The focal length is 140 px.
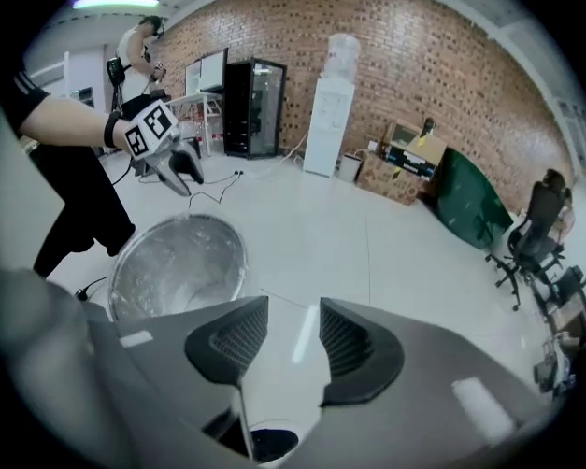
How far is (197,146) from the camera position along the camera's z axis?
51.16 inches

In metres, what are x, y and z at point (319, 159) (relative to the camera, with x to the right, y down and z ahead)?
(0.246, -0.709, 1.216)

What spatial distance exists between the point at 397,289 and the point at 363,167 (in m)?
1.07

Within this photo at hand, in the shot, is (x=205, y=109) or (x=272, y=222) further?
(x=205, y=109)

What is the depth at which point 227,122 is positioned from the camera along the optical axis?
126.3cm

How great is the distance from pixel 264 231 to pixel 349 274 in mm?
427

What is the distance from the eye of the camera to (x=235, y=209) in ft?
2.51

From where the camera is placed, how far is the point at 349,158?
1172 millimetres

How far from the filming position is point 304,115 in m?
1.30

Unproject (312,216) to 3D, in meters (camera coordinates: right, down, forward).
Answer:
(0.114, -0.106, 0.810)

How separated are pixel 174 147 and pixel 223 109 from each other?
1.62 metres

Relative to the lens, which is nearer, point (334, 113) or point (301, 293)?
point (301, 293)

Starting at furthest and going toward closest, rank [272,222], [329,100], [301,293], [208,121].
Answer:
[208,121] > [329,100] > [272,222] > [301,293]

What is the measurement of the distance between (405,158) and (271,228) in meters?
1.28

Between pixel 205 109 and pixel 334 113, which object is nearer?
pixel 334 113

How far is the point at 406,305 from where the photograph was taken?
0.46m

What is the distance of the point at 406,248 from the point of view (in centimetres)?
71.1

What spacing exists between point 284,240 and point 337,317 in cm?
56.8

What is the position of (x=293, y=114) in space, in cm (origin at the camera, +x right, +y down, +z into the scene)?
(-0.4, -138.7, 132.4)

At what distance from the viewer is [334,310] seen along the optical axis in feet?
0.28

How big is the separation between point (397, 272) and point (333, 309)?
2.308 feet

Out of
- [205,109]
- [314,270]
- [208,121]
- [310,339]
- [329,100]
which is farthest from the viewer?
[208,121]

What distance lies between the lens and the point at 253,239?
2.049 ft
